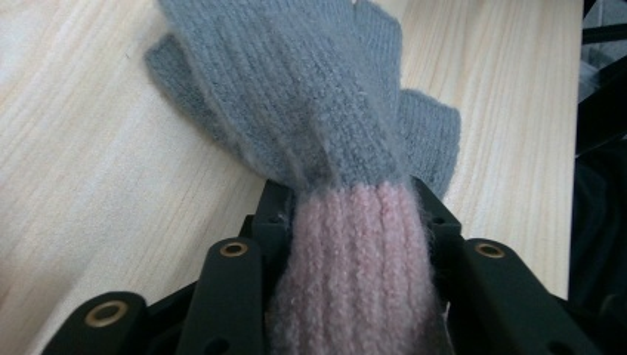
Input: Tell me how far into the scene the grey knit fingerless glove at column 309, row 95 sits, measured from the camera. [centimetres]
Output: 8.3
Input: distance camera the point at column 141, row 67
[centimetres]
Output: 11.7
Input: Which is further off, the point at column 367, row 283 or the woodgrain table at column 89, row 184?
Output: woodgrain table at column 89, row 184
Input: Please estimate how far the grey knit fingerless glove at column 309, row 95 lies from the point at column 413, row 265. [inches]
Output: 1.9
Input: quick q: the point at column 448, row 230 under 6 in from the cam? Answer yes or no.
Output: Yes
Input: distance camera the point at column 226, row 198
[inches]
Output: 4.4
